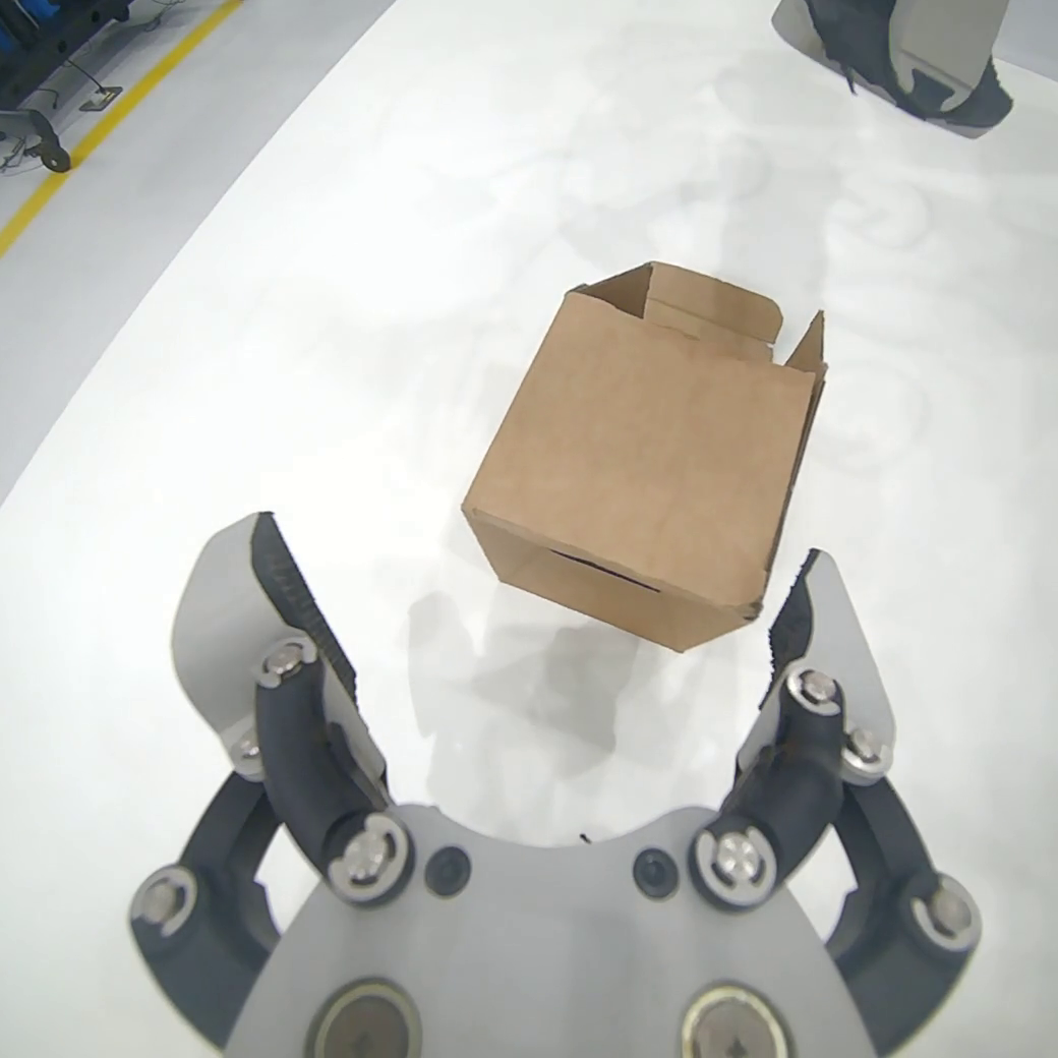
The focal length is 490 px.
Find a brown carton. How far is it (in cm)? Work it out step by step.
Position in the image: (647, 462)
Edges: (510, 405), (790, 495)
Span in the image = sqrt((790 - 510)^2 + (495 - 405)^2) = 294 px
Real span: about 8.0 cm
Distance = focal length * real span / span in the image = 490 * 8.0 / 294 = 13.3 cm
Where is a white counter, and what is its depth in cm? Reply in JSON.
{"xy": [239, 339], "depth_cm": 24.4}
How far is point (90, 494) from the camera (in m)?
0.215
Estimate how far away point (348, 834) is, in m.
0.061
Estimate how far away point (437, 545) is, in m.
0.207
